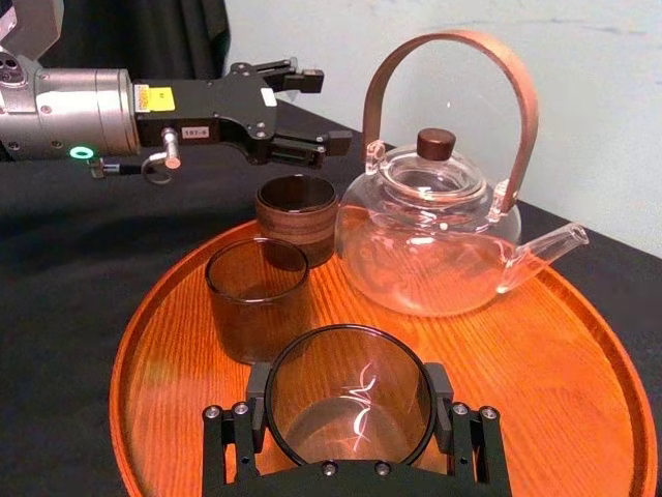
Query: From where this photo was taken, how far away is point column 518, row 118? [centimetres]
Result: 45.2 cm
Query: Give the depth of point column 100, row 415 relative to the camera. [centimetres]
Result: 24.4 cm
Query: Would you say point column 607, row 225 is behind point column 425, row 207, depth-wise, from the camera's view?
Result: yes
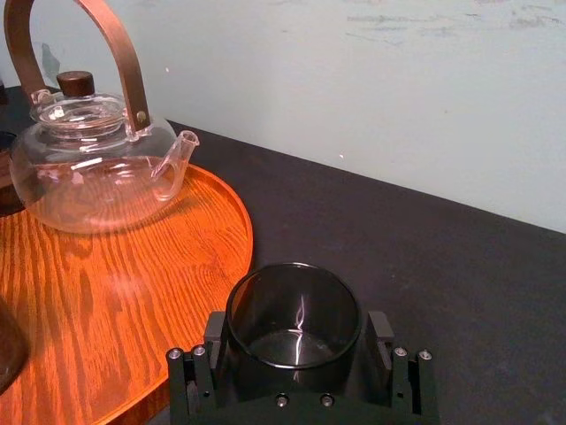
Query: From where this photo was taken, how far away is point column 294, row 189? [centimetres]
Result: 38.5 cm
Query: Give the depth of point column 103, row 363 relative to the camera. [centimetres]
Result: 20.6 cm
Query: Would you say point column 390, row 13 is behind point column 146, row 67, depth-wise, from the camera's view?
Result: no
